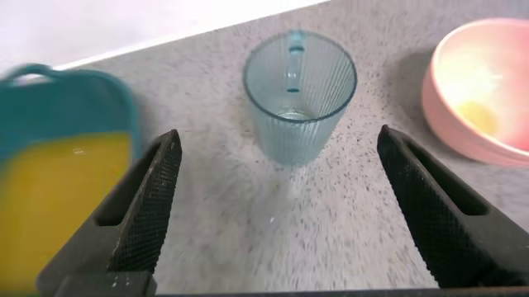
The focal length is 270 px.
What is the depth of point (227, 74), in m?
0.339
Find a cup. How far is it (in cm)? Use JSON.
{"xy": [299, 94], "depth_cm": 28.0}
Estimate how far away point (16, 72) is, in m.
0.253
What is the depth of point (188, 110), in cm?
32.1
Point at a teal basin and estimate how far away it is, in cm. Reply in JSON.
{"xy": [50, 91], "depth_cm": 25.8}
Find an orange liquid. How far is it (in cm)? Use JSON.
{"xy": [57, 190], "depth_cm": 28.4}
